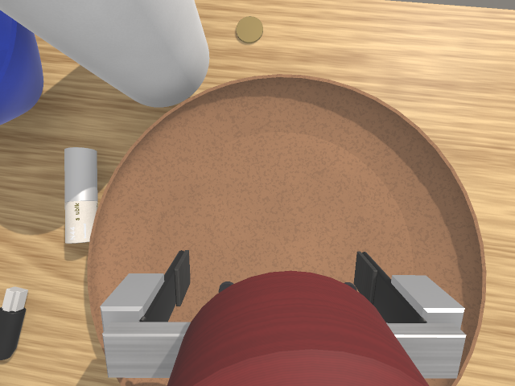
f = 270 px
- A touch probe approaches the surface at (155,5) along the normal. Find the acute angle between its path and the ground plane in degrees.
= 2
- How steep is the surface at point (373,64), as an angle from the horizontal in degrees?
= 0
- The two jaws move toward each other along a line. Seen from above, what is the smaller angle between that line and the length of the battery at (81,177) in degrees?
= 86
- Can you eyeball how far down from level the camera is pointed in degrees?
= 85
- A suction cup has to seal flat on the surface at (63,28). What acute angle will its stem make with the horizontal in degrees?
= 2
